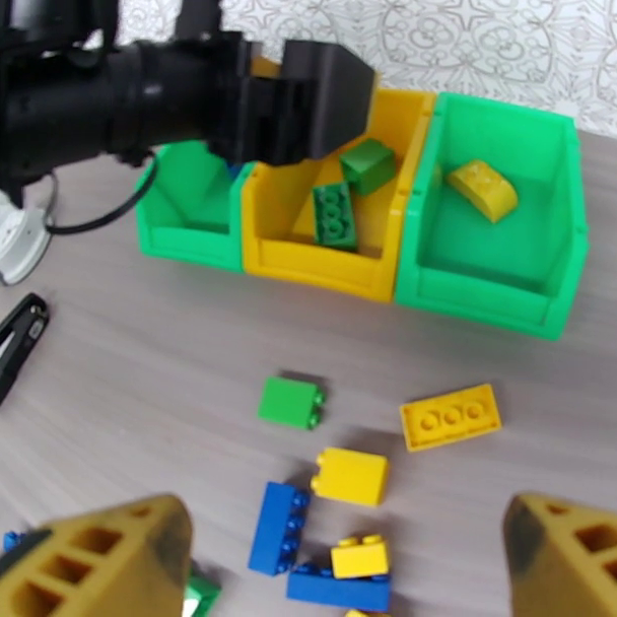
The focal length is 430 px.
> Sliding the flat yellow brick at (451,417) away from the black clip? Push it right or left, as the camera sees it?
right
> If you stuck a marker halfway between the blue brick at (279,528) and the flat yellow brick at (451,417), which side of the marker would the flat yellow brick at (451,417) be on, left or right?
right
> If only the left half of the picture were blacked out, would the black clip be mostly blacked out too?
yes
